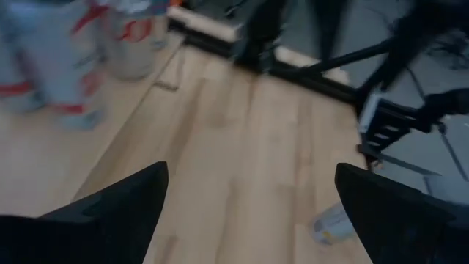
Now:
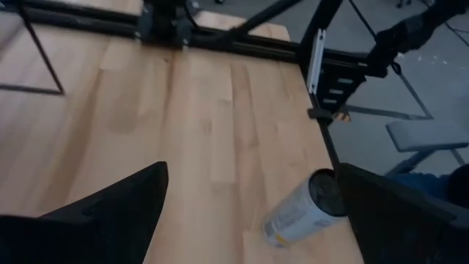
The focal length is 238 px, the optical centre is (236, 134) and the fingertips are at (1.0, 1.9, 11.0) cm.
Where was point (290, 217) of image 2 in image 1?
[338, 217]
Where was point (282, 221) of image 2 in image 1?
[331, 219]
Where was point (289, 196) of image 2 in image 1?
[335, 205]
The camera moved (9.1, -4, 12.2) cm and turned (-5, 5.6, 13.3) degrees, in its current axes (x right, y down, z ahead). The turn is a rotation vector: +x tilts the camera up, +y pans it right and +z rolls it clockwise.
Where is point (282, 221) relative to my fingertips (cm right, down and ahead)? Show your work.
In image 1: (331, 219)
Lens distortion: small
Without the rotation = (331, 219) rotated by (5, -5.6, -13.3) degrees = (317, 174)
Shift in y = 174 - 221 = -47 px
Pixels from centre = 174 - 134 = 40 px
Depth = (focal length * move down - pixels from centre * move ahead) / shift = (238 * (-4) - 40 * 12.2) / (-47) = (-952 - 488) / (-47) = -1440 / (-47) = 30.6 cm
Right of the camera = (x - centre x) * depth / focal length = (282 - 236) * 30.6 / 238 = 5.9 cm
Down from the camera = (y - centre y) * depth / focal length = (221 - 134) * 30.6 / 238 = 11.2 cm
From the fingertips = (right, down, depth) - fingertips = (5.9, 11.2, 30.6) - (1.0, 1.9, 11.0) = (4.9, 9.3, 19.6) cm
Between the fingers? no
